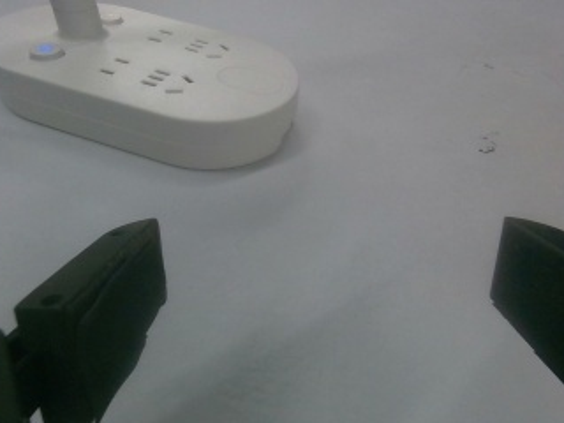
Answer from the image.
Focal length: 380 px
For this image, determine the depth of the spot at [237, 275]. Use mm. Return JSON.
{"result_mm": 154}

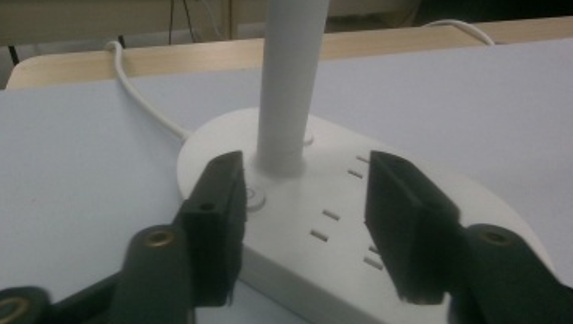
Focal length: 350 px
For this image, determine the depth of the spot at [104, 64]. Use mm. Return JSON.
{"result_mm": 328}

